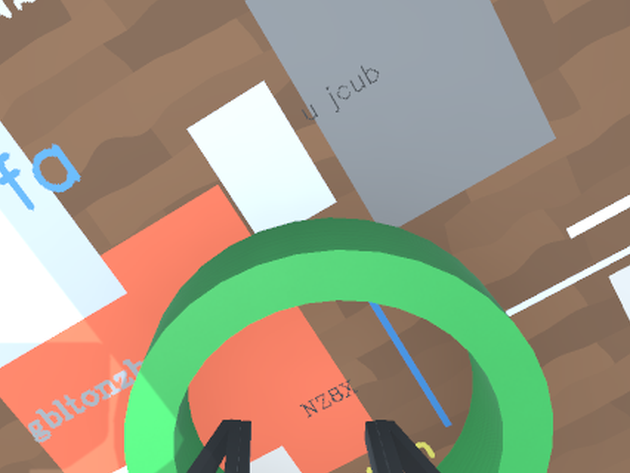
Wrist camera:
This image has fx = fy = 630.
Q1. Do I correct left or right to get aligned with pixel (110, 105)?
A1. left

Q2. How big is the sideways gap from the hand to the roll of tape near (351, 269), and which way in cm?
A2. right by 0.8 centimetres

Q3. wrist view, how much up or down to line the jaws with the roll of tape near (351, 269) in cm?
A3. up by 4.0 centimetres

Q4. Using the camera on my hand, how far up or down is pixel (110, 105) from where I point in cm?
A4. up by 7.1 centimetres

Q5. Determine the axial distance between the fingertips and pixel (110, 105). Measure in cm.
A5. 2.5 centimetres

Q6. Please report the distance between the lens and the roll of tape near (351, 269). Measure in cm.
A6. 13.1 centimetres

